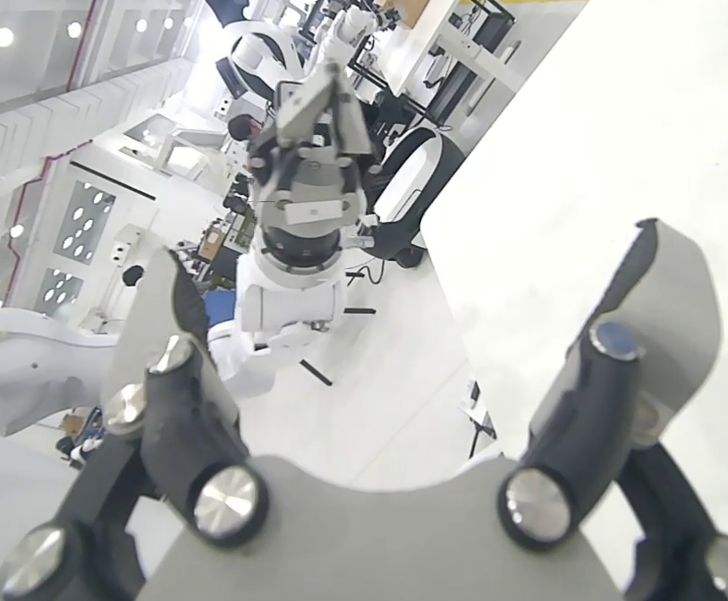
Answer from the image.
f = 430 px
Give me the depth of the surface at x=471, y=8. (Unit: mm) 2477 mm
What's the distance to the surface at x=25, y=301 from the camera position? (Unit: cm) 575.0 cm
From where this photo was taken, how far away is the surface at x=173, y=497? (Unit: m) 0.071 m
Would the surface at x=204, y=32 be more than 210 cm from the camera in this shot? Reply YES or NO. YES
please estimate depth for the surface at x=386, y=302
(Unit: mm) 2350 mm
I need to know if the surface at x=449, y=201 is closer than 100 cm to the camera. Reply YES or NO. YES
